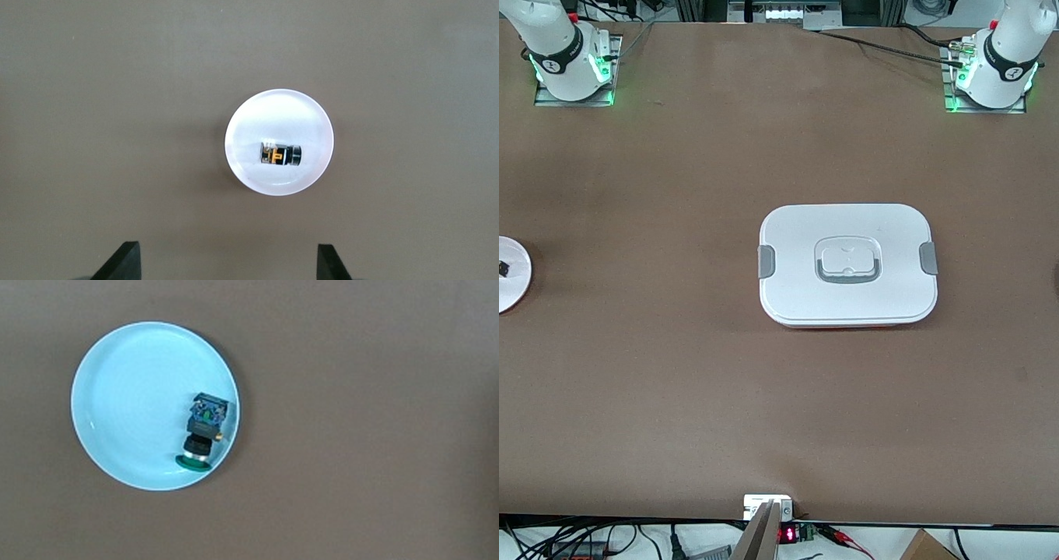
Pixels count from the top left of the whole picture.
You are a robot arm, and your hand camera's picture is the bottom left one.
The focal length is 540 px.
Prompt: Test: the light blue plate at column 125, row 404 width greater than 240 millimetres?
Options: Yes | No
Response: No

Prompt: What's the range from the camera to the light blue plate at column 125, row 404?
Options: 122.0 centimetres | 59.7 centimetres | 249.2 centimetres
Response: 59.7 centimetres

